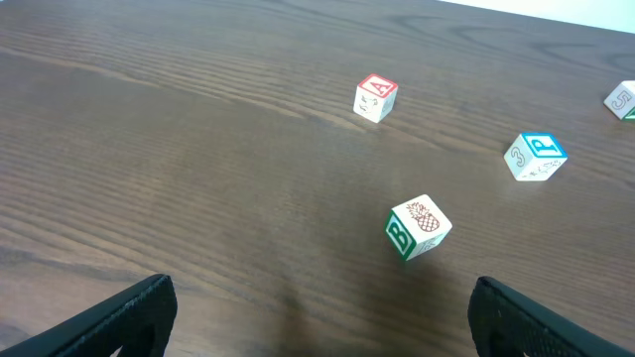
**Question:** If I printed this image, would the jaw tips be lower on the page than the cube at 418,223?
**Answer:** yes

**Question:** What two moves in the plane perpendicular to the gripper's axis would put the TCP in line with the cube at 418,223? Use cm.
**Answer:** 6.5 centimetres to the right / 4.7 centimetres down

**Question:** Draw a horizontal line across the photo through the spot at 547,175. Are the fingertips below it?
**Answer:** yes

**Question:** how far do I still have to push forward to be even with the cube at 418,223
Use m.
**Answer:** 0.107 metres

